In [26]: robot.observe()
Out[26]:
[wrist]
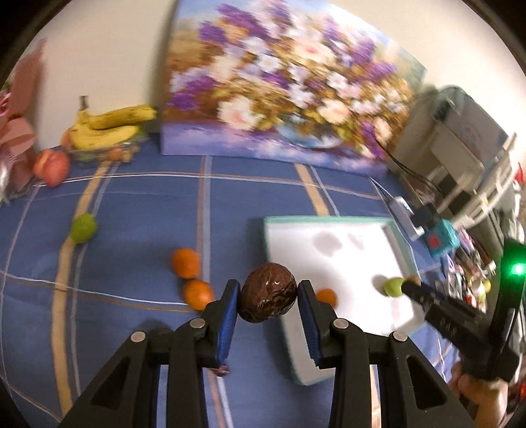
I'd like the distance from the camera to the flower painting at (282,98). 332 mm
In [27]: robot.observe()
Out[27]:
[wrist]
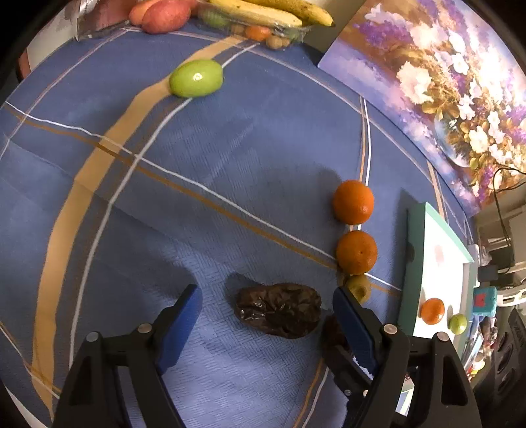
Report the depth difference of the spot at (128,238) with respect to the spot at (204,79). -21 mm
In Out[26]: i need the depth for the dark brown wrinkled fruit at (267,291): 104 mm
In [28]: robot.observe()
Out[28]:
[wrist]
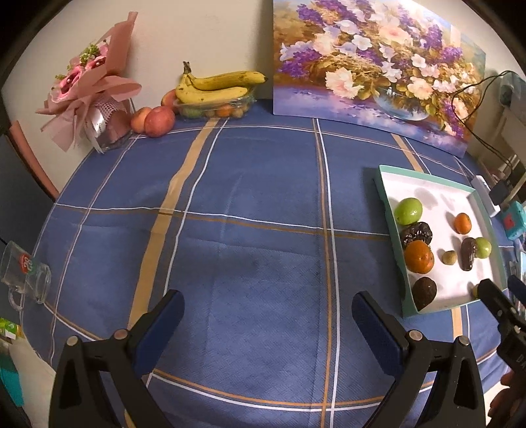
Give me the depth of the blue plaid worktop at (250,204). 273 mm
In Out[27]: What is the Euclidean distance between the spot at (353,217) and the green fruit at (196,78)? 178 mm
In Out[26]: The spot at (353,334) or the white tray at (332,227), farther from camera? the white tray at (332,227)
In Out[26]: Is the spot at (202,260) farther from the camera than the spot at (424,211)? no
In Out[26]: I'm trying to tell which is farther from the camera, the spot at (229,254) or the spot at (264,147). the spot at (264,147)
